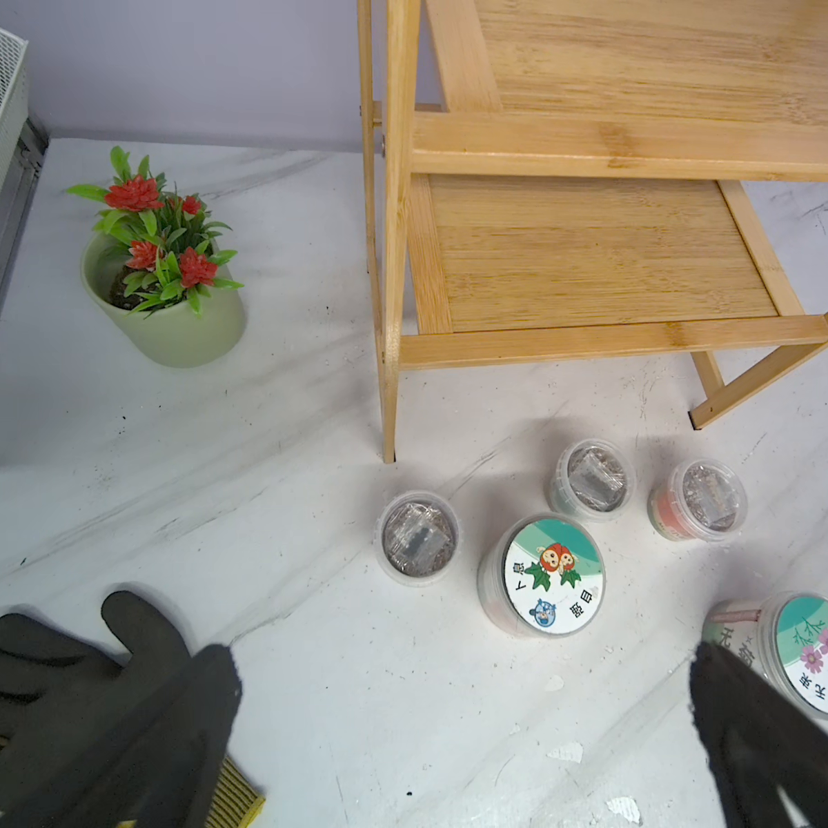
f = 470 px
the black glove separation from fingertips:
0.395m
